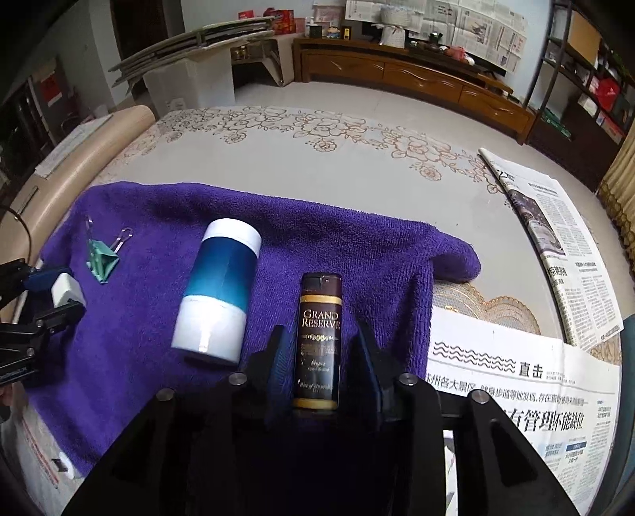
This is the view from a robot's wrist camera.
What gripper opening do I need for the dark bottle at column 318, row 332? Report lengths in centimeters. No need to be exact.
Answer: 2 cm
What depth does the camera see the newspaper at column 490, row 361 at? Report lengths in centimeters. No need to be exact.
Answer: 12 cm
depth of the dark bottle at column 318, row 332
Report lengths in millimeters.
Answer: 123 mm
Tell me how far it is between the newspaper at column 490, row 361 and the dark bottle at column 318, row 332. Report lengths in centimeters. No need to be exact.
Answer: 11 cm
